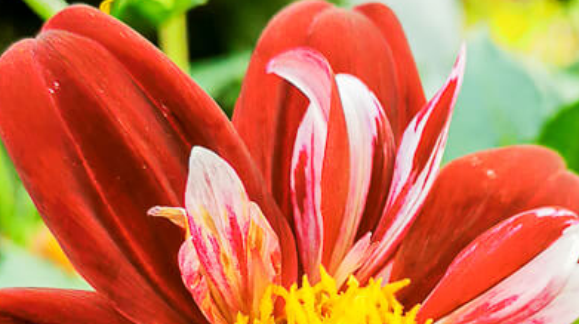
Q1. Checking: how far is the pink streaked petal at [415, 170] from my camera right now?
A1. about 0.158 m

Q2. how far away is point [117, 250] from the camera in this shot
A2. about 0.157 m

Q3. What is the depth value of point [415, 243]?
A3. about 0.168 m

